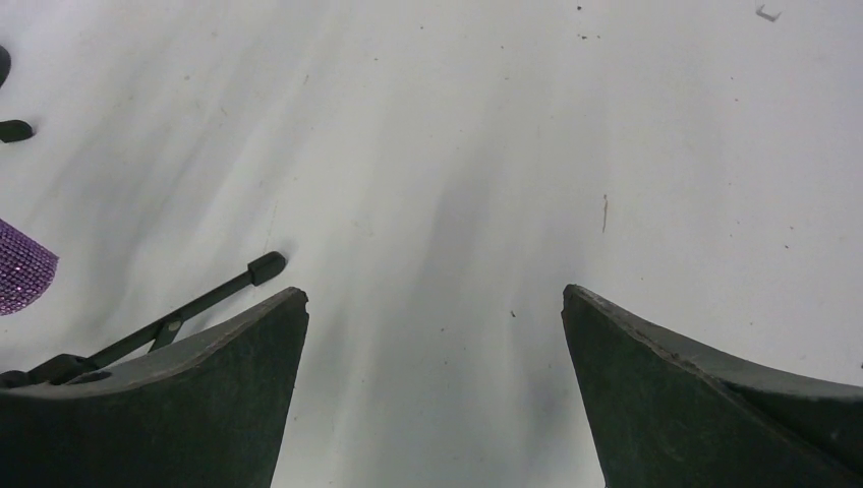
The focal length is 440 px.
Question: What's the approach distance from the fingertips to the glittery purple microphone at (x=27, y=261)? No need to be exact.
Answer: 0.04 meters

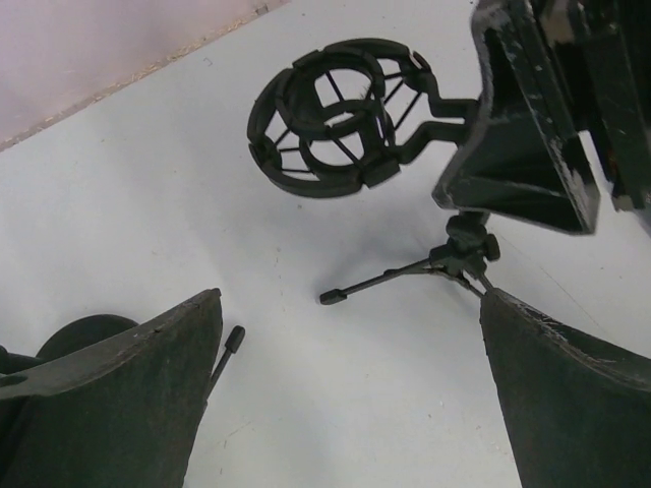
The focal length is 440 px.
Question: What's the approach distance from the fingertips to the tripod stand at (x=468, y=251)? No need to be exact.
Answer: 0.11 meters

